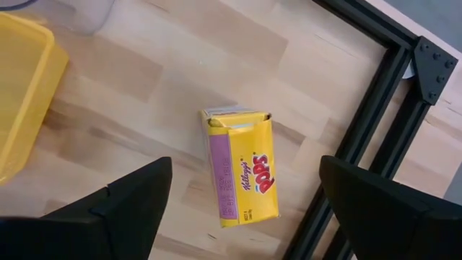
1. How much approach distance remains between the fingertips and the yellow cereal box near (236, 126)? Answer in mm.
35
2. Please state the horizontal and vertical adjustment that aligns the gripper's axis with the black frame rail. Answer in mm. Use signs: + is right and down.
+198, -51
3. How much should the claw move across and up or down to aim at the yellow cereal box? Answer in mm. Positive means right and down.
-6, -9
